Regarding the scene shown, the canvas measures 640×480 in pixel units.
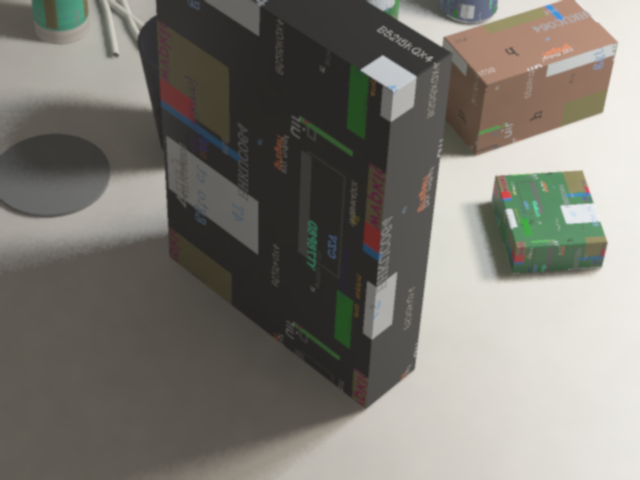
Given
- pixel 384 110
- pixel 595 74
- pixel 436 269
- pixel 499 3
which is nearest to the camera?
pixel 384 110

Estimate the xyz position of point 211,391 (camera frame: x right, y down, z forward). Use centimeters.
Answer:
(-7.7, 10.7, 110.4)

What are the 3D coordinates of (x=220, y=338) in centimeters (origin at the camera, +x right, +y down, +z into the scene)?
(-7.3, 7.2, 113.8)

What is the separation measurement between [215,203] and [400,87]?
0.814ft

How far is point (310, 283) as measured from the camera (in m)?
1.062

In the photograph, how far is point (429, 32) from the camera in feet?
4.579

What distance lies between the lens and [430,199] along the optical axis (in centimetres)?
99.5

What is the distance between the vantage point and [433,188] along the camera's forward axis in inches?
38.96

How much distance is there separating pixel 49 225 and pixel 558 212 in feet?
1.293

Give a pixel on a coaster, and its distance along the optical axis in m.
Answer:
(52, 175), 1.246 m

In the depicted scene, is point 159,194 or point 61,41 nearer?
point 159,194

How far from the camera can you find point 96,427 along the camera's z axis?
107.9cm

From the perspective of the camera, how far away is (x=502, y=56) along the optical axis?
125.2 cm

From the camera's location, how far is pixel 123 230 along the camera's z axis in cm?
121.1

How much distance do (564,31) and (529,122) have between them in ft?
0.260

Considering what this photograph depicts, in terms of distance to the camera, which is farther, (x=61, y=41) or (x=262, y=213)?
(x=61, y=41)

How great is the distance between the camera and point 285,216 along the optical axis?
40.95 inches

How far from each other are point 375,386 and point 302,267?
10.2 centimetres
